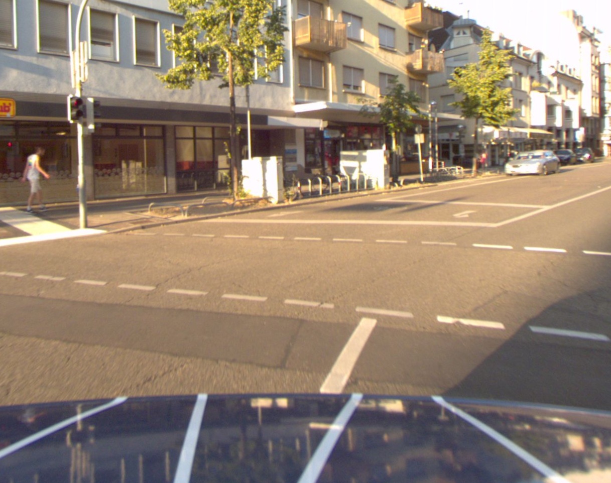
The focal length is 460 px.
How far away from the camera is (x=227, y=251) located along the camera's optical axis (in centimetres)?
858

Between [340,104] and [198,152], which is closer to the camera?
[198,152]

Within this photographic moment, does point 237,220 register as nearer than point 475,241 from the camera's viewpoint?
No

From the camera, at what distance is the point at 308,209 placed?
15.1 meters

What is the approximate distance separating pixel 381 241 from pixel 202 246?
11.4ft

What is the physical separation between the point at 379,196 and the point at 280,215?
6155mm

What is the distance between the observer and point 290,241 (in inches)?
375

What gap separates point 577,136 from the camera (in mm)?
66712

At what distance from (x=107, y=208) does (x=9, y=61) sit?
543 centimetres

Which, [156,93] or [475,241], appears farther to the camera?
[156,93]

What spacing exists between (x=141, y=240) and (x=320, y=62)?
17704mm

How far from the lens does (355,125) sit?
26862 mm

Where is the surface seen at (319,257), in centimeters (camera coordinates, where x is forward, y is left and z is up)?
(811, -13, -25)

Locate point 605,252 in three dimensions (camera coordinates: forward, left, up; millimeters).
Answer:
(8907, -4691, -68)

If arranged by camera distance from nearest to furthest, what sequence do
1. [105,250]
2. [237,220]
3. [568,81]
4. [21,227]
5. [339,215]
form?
[105,250]
[21,227]
[237,220]
[339,215]
[568,81]

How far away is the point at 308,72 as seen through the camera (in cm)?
2315

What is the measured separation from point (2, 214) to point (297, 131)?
14.7 m

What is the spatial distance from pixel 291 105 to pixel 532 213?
1230cm

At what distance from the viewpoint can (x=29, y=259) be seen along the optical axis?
7.35 m

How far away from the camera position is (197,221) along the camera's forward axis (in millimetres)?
11758

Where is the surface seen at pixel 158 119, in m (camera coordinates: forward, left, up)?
(14.27, 4.94, 4.02)

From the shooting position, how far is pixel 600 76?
72.5 metres

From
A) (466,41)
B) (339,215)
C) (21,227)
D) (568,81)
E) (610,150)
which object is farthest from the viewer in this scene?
(610,150)
